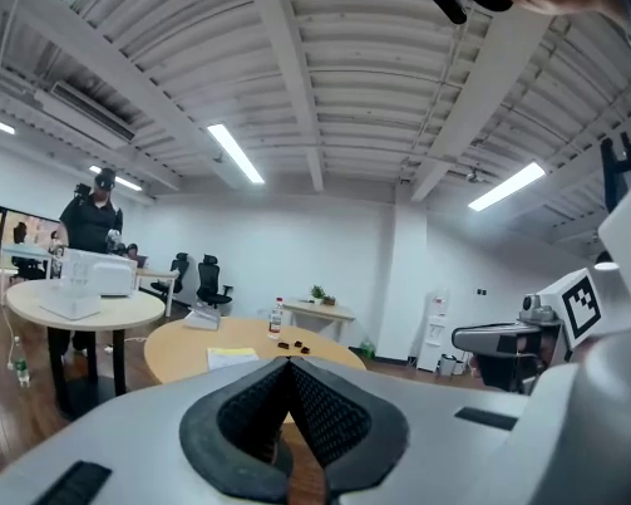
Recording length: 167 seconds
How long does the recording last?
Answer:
The recording lasts 167 seconds.
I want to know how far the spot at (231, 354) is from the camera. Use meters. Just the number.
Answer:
0.61
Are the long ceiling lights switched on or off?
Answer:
Switched on
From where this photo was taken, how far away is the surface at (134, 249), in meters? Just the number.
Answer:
2.63
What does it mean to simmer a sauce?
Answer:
Cook it gently just below boiling
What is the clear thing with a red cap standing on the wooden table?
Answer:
A bottle
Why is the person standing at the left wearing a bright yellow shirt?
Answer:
The person's shirt is actually black, not bright yellow.
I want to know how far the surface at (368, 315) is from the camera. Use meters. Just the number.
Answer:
3.11
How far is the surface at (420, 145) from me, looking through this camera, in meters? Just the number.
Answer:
2.25
